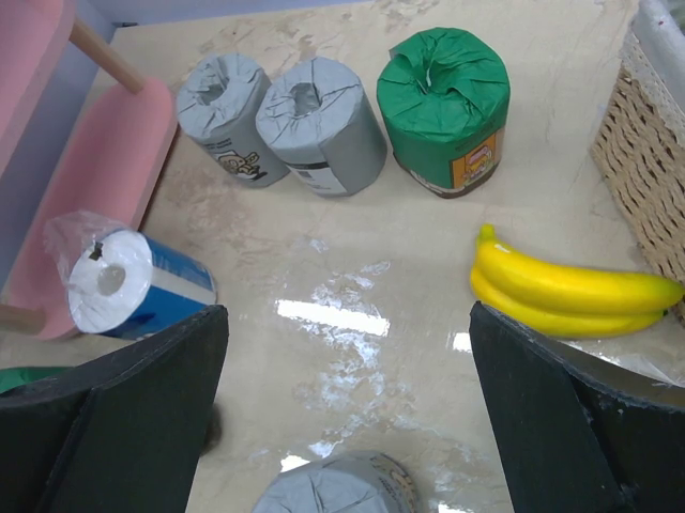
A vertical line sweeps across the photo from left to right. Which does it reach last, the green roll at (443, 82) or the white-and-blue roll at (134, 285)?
The green roll
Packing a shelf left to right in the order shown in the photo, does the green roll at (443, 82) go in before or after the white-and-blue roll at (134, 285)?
After
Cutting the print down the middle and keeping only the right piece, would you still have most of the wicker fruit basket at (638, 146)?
Yes
